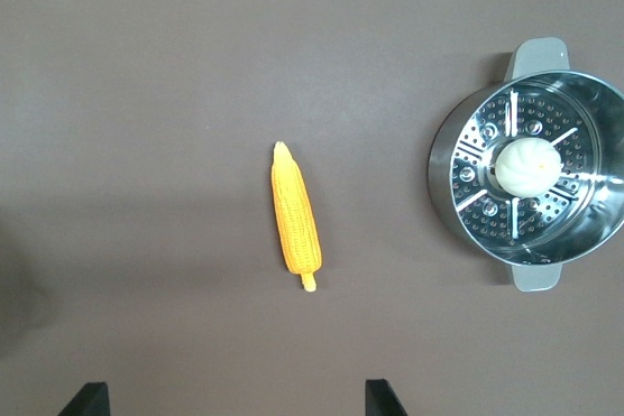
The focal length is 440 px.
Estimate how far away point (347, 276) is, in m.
0.628
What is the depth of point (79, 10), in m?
0.565
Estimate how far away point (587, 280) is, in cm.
62.5
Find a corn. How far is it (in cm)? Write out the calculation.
Position in the image: (293, 211)
Opposite edges: (279, 141), (310, 292)
Span in pixels = √((310 - 279)² + (292 - 141)²) = 154 px
Actual span ≈ 21.1 cm
Distance = focal length · actual span / span in pixels = 440 · 21.1 / 154 = 60.3 cm
